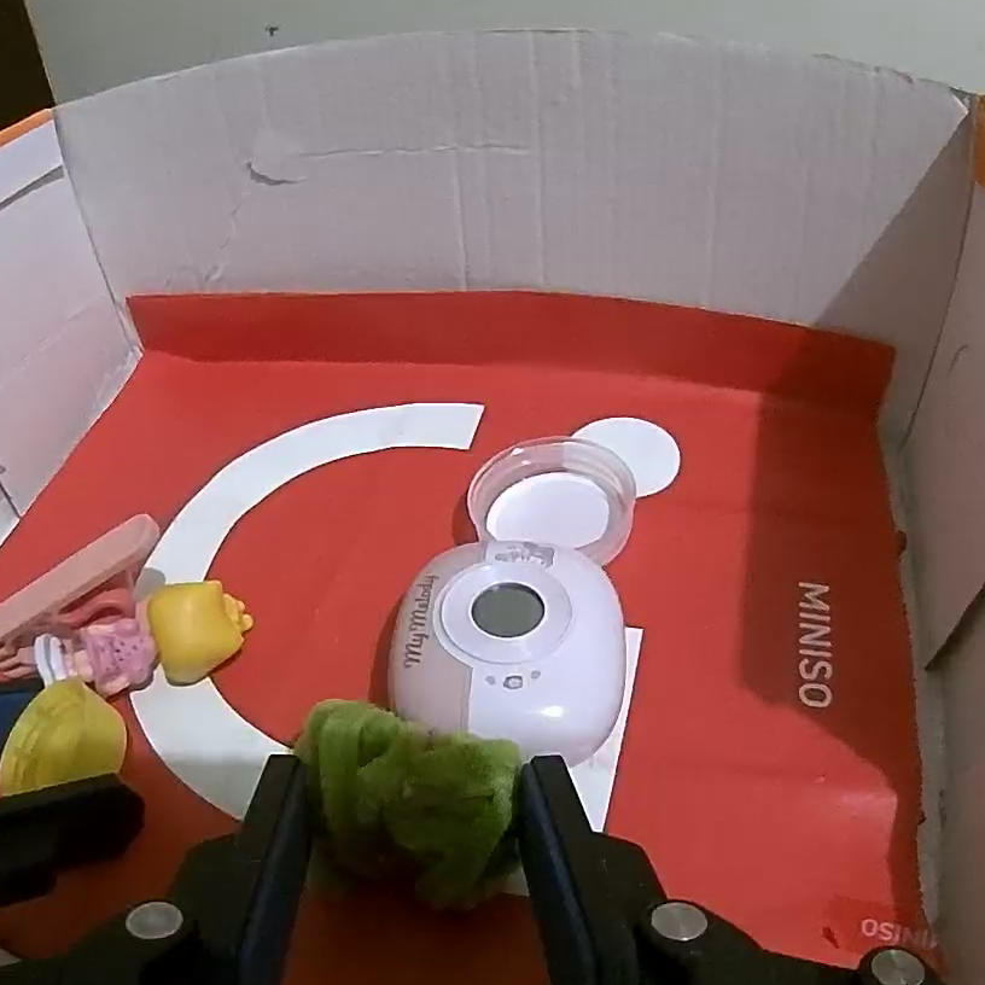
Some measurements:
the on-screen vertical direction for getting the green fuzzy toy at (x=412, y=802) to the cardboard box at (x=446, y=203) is up
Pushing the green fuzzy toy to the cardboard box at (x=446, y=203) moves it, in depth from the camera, farther
